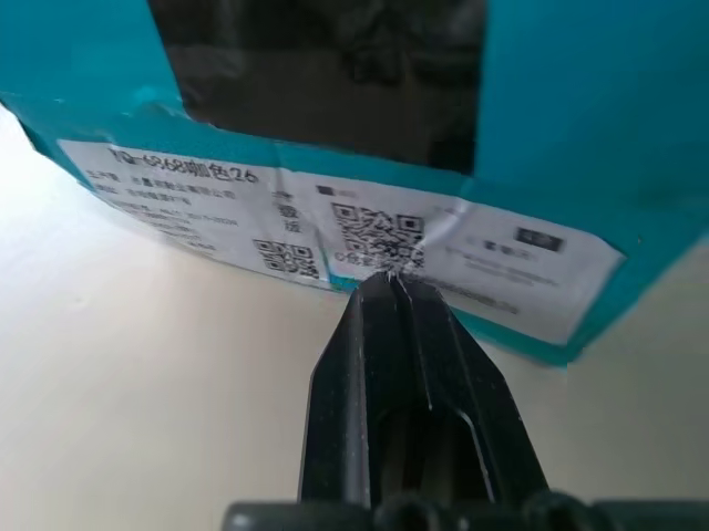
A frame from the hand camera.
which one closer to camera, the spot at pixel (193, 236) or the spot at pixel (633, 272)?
the spot at pixel (633, 272)

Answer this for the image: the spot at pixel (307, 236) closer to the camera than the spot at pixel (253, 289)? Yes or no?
yes

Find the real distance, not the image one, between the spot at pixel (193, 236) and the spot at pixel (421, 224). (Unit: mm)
approximately 71 millimetres

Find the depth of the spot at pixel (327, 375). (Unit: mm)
approximately 67 millimetres

